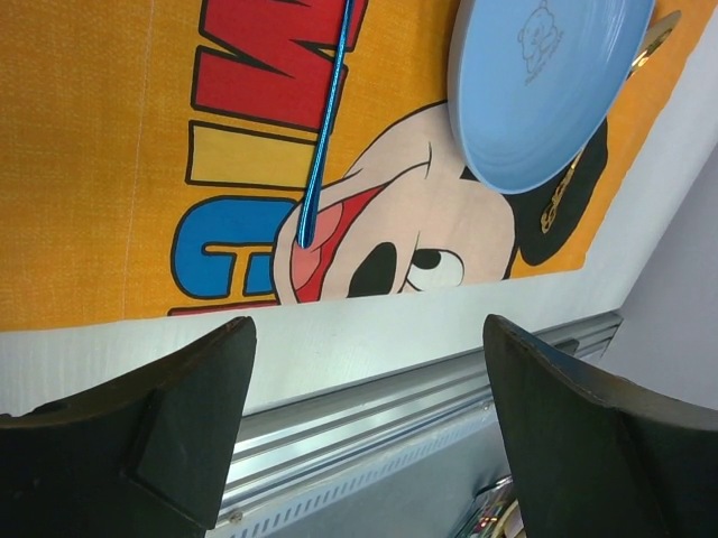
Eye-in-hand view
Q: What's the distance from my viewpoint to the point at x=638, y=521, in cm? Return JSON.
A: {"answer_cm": 7}
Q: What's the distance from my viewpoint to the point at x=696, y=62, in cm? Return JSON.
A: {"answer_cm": 48}
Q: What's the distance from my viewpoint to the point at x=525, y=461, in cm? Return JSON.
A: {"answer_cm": 11}
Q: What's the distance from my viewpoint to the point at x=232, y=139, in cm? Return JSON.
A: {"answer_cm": 20}
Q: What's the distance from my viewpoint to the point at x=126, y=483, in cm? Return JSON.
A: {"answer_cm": 7}
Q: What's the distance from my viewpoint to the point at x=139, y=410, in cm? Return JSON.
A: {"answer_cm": 8}
